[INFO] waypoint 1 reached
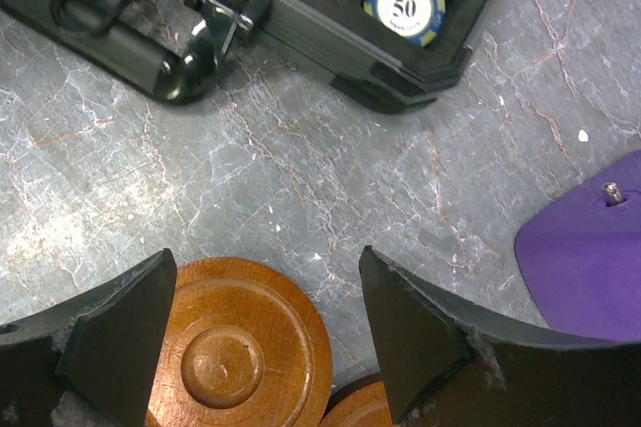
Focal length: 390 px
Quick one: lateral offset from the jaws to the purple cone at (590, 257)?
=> That's 15.0 cm to the right.
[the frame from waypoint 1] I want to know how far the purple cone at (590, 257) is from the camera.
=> It's 17.8 cm away.
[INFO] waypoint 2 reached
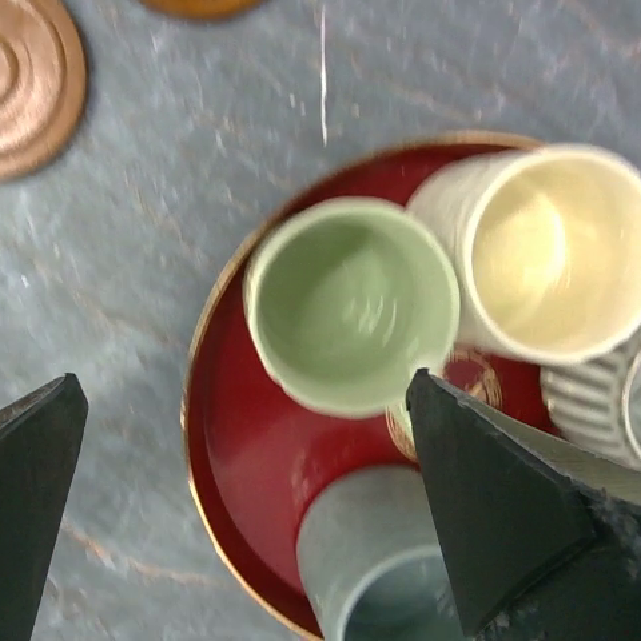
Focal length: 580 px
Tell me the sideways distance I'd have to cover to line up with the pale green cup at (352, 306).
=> 5.7 cm to the right to line up with the pale green cup at (352, 306).
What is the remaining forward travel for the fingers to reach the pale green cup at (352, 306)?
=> 12.9 cm from the fingertips.
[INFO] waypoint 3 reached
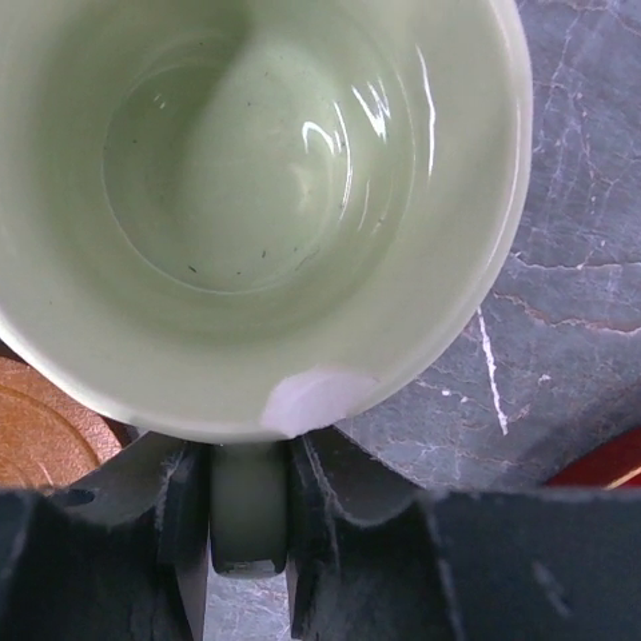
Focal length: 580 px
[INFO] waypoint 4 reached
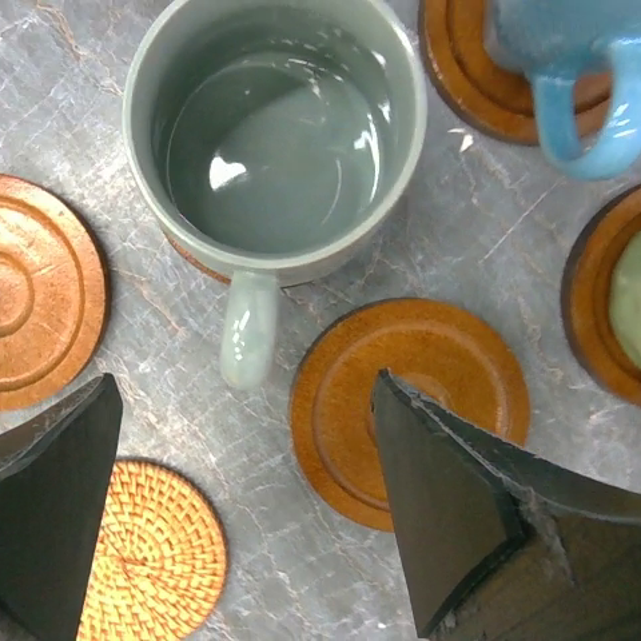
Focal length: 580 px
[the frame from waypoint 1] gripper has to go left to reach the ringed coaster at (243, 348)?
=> yep
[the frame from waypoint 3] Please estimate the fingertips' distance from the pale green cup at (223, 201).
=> 4.9 cm in a straight line.
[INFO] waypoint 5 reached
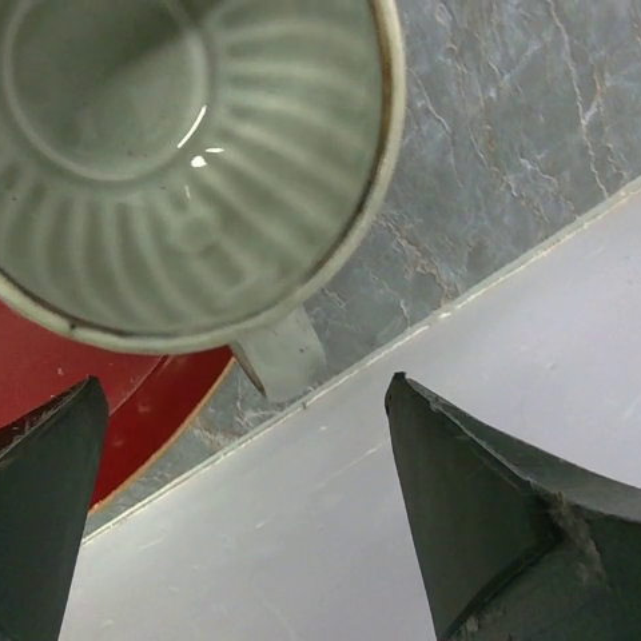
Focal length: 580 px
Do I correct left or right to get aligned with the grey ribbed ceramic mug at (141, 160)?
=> Left, judging by the image.
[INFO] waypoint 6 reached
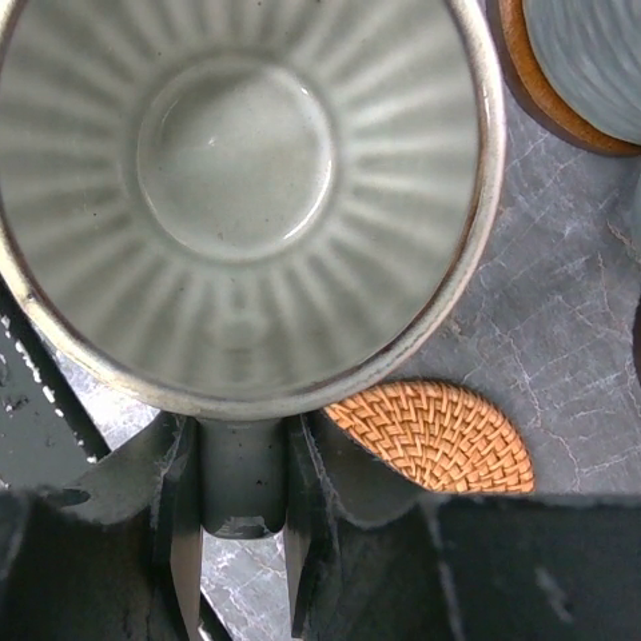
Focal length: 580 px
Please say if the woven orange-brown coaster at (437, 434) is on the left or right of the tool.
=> From what I can see, right.
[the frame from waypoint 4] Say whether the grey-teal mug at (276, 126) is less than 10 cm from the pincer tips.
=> nope
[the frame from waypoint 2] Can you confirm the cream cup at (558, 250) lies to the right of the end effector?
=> yep
